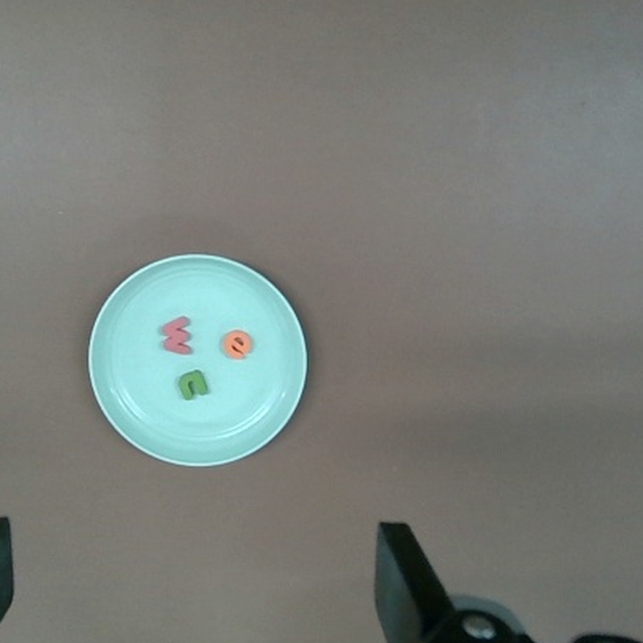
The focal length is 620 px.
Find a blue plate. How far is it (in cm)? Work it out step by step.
Location: (209, 404)
Edge pixels: (121, 283), (274, 437)
Span in pixels = √((274 − 121)² + (437 − 283)²) = 217 px
Actual span ≈ 20.1 cm
Depth = focal length × actual span ÷ span in pixels = 620 × 20.1 ÷ 217 = 57.4 cm
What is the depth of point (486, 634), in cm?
10.1
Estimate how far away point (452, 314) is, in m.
0.58
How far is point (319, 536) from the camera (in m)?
0.62
